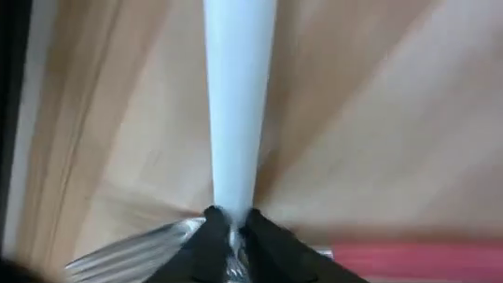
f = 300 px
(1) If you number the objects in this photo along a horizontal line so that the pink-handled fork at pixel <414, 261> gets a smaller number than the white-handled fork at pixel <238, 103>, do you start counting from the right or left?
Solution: Right
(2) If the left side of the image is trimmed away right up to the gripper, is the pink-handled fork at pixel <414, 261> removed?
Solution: No
